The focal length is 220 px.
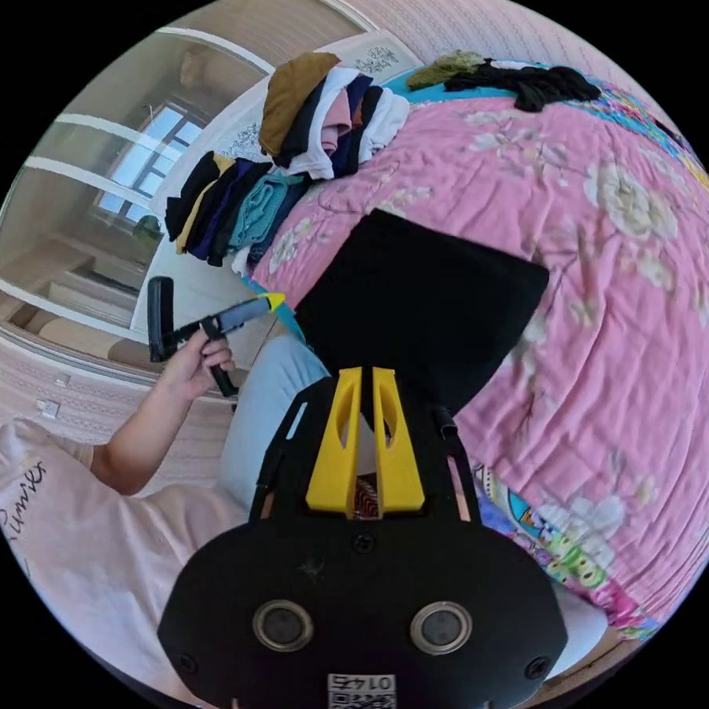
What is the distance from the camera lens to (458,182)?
282 millimetres

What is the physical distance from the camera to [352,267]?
333 millimetres

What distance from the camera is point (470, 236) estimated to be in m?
0.24

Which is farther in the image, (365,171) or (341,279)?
(365,171)

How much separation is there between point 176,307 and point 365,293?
4.307 ft

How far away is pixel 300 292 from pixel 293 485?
412 mm

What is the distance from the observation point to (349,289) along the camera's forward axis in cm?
32.4

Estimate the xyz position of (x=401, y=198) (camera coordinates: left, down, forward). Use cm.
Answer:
(-8.0, -27.2, 32.9)

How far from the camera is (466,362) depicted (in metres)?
0.21

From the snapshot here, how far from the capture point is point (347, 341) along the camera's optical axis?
0.31m

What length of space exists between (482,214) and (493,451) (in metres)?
0.30

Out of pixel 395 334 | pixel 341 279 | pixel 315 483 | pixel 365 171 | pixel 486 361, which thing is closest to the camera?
pixel 315 483

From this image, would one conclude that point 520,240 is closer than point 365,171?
Yes

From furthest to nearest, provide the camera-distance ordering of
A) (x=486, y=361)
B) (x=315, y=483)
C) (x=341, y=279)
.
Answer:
1. (x=341, y=279)
2. (x=486, y=361)
3. (x=315, y=483)

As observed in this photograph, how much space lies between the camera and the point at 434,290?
242 millimetres

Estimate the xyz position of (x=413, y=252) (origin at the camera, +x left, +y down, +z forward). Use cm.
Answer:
(-7.8, -13.8, 27.4)

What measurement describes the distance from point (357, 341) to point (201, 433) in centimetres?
147.3

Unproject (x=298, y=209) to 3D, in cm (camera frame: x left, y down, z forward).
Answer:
(16.3, -41.9, 55.7)

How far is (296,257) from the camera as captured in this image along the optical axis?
0.48 m

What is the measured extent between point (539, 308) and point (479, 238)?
0.12m

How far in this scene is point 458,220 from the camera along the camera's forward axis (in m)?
0.26

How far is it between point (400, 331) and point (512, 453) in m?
0.18

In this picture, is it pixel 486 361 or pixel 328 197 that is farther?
pixel 328 197
